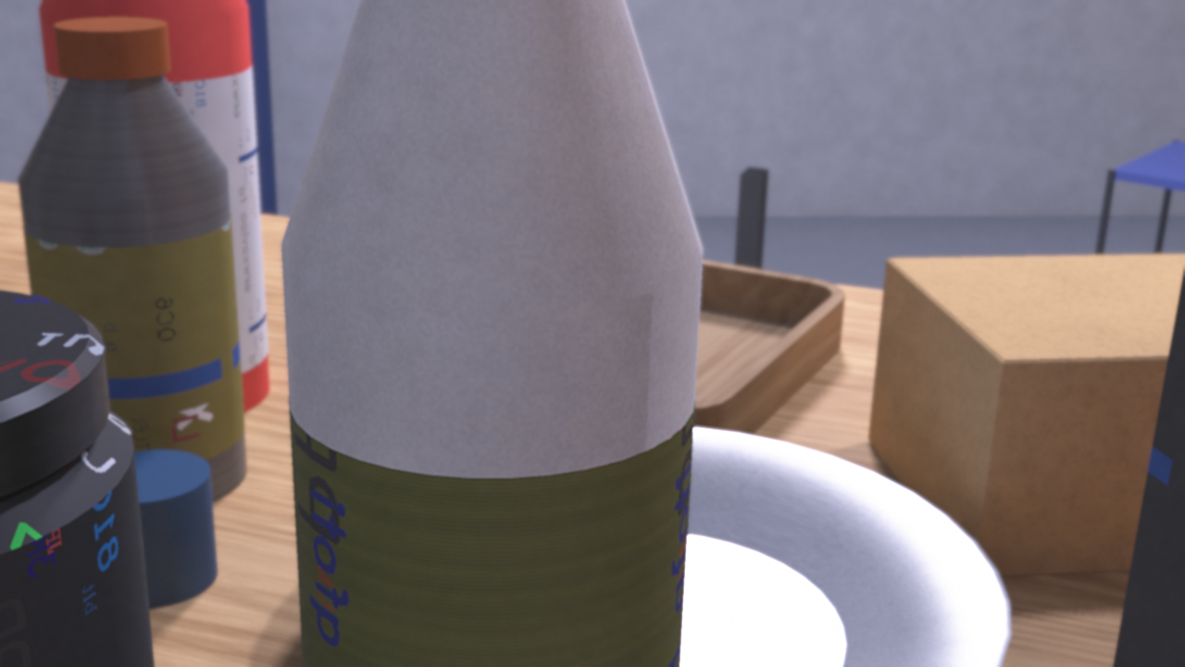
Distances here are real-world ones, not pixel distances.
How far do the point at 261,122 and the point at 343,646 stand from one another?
3375mm

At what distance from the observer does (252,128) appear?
46.5 cm

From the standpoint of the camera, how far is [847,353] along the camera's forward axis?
55.5 centimetres

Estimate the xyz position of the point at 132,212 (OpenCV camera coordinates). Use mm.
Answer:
(-125, -33, 378)

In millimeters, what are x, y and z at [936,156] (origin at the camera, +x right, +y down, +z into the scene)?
(955, -492, 3848)

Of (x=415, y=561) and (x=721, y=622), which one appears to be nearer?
(x=415, y=561)

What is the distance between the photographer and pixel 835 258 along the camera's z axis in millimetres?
3483

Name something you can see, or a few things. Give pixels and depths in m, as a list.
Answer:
- bottle (141,241): 0.381 m

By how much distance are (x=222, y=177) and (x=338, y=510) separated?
23.4 cm

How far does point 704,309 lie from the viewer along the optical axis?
591mm

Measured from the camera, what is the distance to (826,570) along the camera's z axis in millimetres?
377

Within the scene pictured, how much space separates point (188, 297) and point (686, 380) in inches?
9.37

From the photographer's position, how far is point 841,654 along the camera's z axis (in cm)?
34.3

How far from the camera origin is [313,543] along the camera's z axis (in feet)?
0.642

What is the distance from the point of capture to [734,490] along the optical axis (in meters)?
0.409

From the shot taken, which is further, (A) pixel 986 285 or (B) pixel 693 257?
(A) pixel 986 285

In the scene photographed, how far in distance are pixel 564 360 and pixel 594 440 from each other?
0.013 meters
